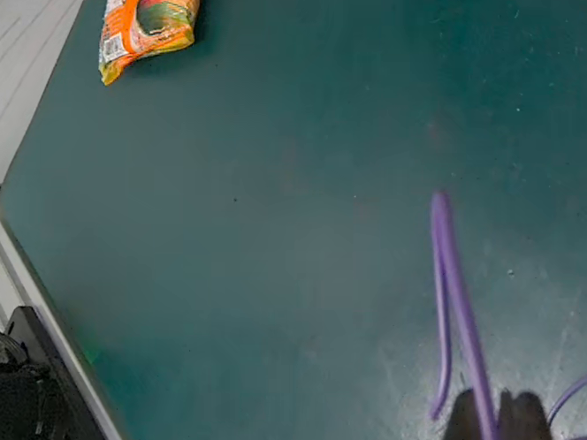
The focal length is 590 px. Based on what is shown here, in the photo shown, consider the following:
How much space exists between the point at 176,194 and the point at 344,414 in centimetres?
21.8

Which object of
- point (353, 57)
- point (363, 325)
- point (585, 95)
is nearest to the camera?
point (585, 95)

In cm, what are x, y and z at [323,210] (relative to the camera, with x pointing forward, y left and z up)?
(36.6, -1.9, 0.6)

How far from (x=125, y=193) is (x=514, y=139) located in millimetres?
354

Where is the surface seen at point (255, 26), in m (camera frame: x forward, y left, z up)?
(0.452, 0.028, 0.133)

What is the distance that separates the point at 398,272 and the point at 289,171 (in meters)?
0.110

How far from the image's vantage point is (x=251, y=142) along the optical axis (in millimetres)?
429

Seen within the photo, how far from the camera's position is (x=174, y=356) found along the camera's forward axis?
0.450 metres

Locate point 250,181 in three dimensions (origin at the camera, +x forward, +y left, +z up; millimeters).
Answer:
(423, 24, 26)

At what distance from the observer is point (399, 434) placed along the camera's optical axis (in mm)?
303

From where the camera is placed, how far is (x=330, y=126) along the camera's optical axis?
1.223 feet

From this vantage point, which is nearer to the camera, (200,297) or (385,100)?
(385,100)

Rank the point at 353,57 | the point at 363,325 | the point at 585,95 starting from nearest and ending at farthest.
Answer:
the point at 585,95 < the point at 363,325 < the point at 353,57

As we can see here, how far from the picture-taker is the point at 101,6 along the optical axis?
650 mm

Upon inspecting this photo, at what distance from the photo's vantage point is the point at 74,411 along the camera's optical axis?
50.5cm

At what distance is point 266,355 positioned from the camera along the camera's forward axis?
382mm

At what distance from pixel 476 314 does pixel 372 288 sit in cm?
6.6

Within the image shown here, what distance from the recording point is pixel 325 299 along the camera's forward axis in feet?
1.159

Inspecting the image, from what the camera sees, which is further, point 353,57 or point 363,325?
point 353,57

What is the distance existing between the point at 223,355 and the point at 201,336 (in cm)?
2.6

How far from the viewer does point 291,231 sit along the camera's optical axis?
0.384 m

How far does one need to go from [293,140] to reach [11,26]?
0.447 metres
